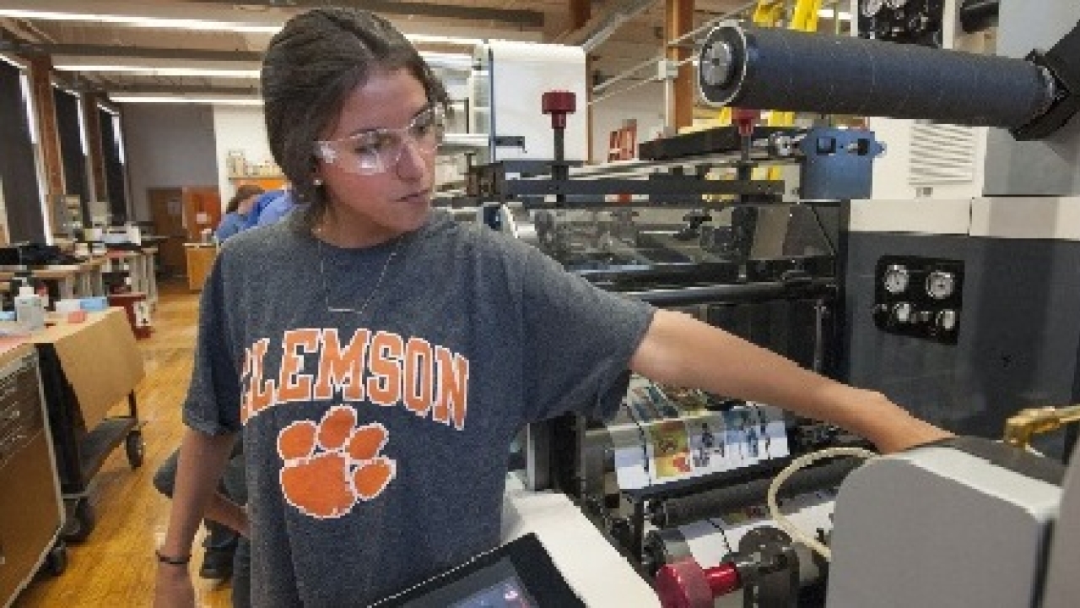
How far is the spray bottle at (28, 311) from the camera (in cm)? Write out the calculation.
Edge pixels: (30, 286), (30, 330)
Physical span ≈ 18.5 cm
Span in pixels = 330 − 286 = 44 px
Focal length ≈ 640 px
Distance = focal length × physical span / span in pixels = 640 × 18.5 / 44 = 269.1 cm
